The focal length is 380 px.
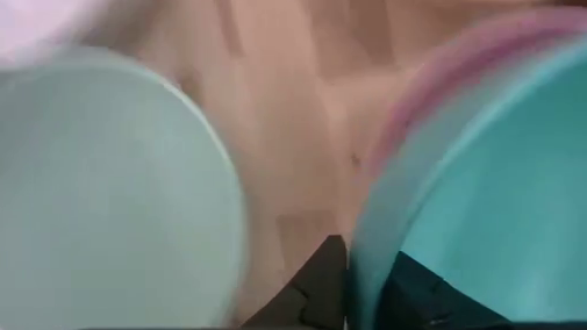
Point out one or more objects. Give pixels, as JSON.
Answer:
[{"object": "pink bowl", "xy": [466, 51]}]

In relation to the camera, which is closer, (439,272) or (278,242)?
(439,272)

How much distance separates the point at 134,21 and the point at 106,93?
72 millimetres

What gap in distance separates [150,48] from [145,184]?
0.09m

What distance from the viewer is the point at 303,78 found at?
0.739 ft

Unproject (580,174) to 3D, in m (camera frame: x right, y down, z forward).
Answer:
(0.087, 0.003, 0.109)

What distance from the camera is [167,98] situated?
177 mm

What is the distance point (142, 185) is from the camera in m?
0.21

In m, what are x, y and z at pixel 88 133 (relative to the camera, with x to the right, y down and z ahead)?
(-0.108, -0.017, 0.205)

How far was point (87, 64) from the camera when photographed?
0.18 m

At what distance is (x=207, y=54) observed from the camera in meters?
0.23

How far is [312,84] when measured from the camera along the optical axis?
225 mm

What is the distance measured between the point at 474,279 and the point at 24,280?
0.682ft

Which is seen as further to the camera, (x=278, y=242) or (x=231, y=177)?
(x=278, y=242)

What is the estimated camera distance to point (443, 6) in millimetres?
211

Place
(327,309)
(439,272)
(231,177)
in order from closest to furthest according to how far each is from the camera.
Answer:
1. (327,309)
2. (439,272)
3. (231,177)

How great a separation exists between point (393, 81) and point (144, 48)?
15.2 cm

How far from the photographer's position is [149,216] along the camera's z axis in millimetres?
216
